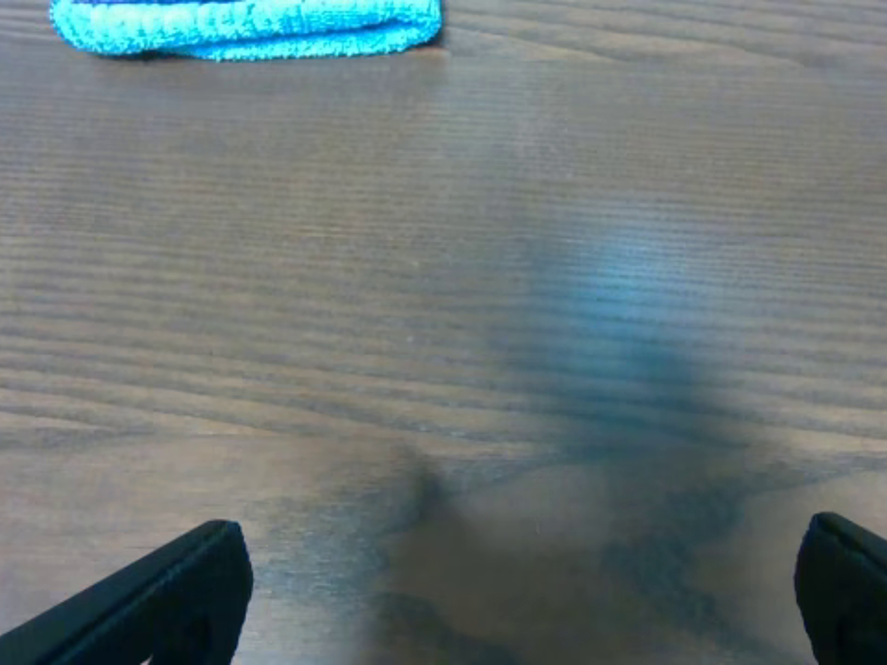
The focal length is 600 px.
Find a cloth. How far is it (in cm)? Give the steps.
Pixel: (206, 28)
Endpoints: (58, 30), (437, 30)
Size in pixels = 437 − 58 = 379 px
True size ≈ 15.8 cm
Depth = focal length × true size / size in pixels = 600 × 15.8 / 379 = 25.0 cm
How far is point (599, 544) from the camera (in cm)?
17.1
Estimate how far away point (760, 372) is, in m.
0.20
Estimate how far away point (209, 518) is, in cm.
17.3
